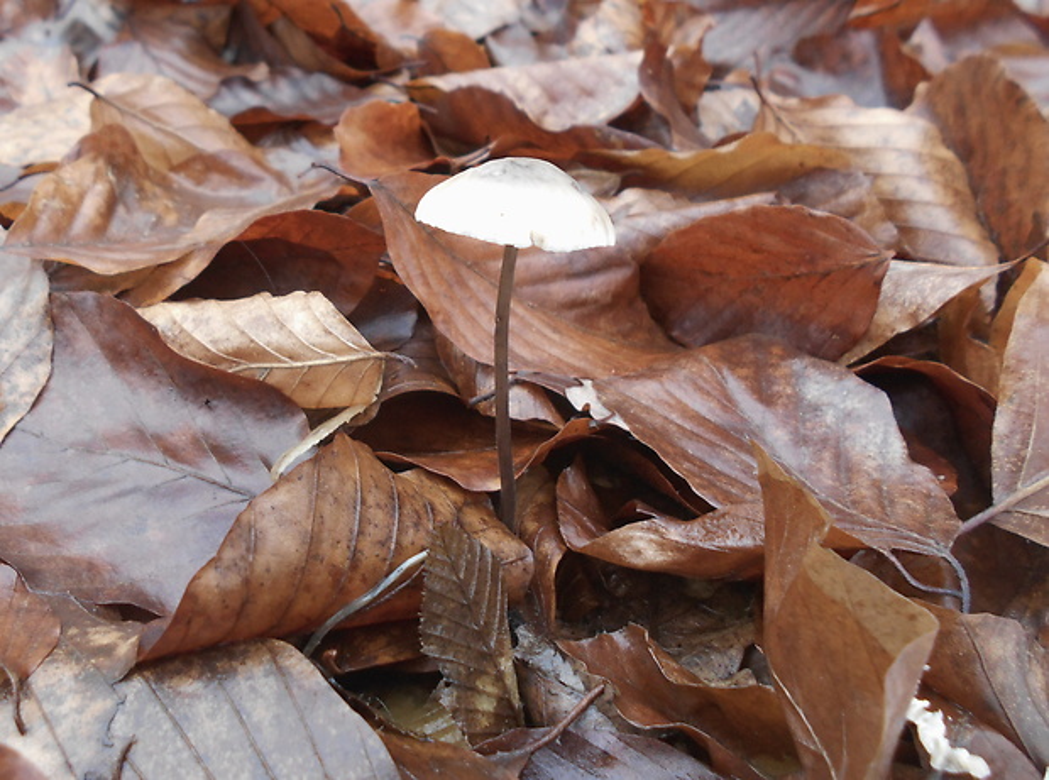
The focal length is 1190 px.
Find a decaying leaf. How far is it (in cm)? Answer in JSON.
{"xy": [278, 346], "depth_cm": 26.0}
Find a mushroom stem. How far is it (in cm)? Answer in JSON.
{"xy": [503, 390], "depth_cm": 23.9}
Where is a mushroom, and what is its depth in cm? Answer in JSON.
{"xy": [516, 225], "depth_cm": 21.1}
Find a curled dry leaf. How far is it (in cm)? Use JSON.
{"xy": [322, 550], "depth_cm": 21.9}
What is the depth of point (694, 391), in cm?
26.8
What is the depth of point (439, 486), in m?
0.250
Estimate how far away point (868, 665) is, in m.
0.183
